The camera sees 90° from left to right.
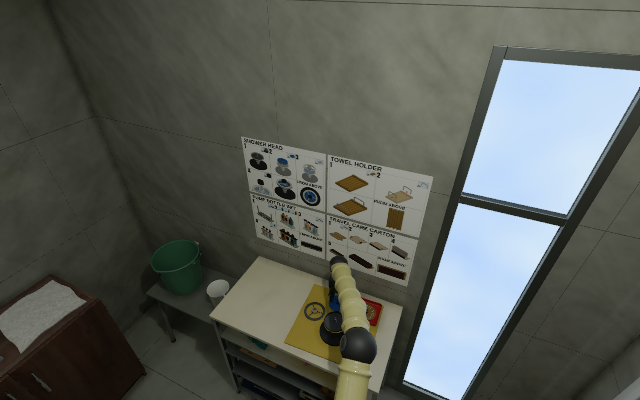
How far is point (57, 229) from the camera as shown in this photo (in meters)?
1.799

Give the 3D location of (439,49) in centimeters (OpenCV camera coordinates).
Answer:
(35.3, -44.4, 94.2)

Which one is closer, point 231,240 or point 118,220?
point 231,240

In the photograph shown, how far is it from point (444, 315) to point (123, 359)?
1.866 meters

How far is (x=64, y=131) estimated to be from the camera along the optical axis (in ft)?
5.618

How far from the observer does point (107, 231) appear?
2081 mm

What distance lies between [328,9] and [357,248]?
99.3 centimetres

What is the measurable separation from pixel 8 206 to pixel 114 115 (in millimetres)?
665

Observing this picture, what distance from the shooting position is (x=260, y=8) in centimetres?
110.0

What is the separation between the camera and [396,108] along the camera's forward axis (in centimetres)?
108.9

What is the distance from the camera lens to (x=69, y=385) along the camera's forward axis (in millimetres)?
1635

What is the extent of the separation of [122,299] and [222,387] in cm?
97.0

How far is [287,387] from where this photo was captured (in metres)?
1.809

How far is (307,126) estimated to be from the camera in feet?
4.189

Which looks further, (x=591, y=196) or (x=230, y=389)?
(x=230, y=389)

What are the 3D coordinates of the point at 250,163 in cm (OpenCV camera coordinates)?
(-33.1, -17.4, 152.0)

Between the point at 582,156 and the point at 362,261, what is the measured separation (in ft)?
3.086

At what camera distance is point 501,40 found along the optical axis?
0.869 meters

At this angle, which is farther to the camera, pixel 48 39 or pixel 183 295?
pixel 183 295

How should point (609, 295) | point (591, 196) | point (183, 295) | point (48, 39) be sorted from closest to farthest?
1. point (591, 196)
2. point (609, 295)
3. point (48, 39)
4. point (183, 295)

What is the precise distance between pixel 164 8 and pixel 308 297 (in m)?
1.429

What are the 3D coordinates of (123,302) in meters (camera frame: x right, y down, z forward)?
(-1.436, 0.749, 2.333)

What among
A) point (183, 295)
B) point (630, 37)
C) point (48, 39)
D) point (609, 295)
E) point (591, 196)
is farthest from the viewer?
point (183, 295)
